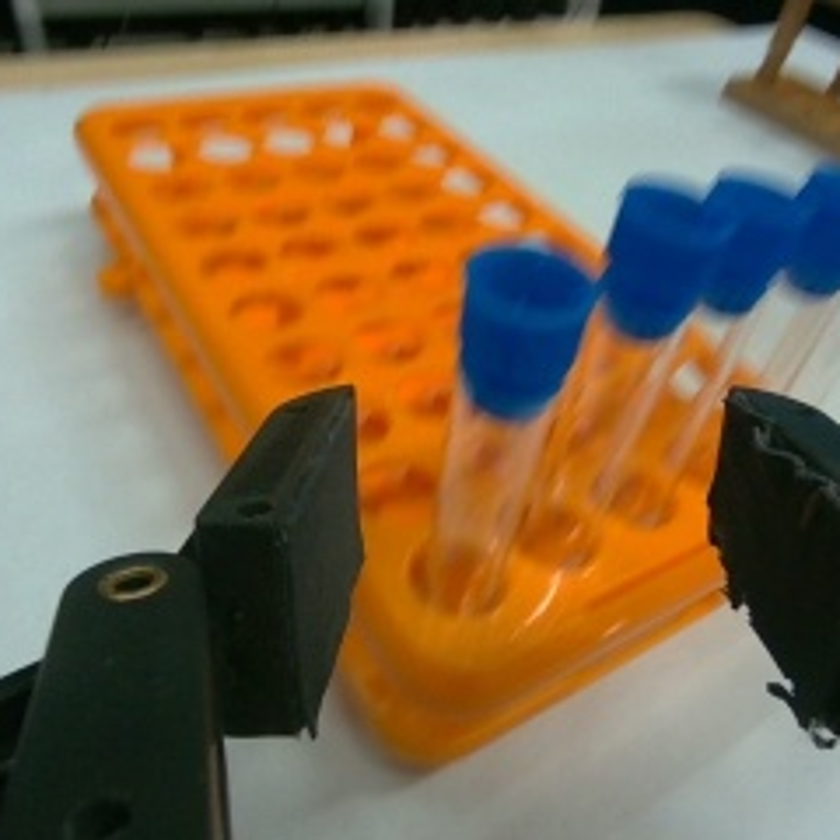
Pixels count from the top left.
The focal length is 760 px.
> Looking at the blue cap seen at (526, 292), how wide is it?
A) 2.5 cm
B) 1.4 cm
B) 1.4 cm
> How long is the blue cap seen at (526, 292) from one end to the other?
A) 1.1 cm
B) 2.1 cm
C) 4.0 cm
B) 2.1 cm
> Please compute the straight-line distance between the blue cap seen at (526, 292) and the orange rack seen at (295, 204).
A) 16.0 cm
B) 49.3 cm
C) 28.1 cm
A) 16.0 cm
